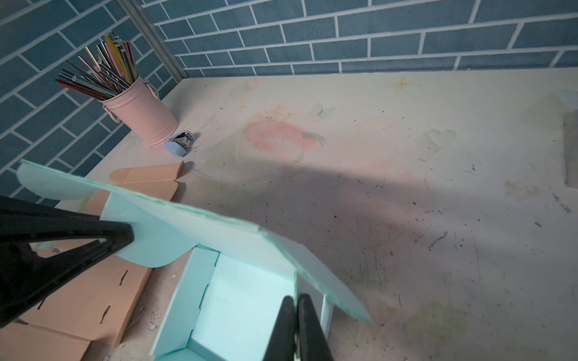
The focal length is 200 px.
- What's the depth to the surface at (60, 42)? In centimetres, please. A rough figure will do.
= 47
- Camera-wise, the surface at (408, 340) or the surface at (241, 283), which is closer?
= surface at (408, 340)
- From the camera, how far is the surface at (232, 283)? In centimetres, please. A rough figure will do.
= 23
